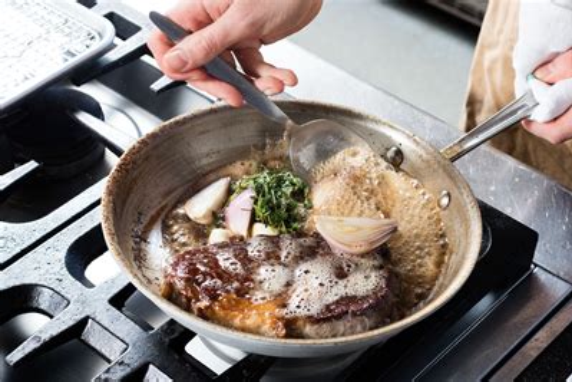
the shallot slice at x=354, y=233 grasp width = 26 millimetres
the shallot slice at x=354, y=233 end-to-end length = 56 millimetres
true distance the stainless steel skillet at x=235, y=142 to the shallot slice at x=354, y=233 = 152 millimetres
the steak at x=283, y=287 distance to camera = 907 millimetres
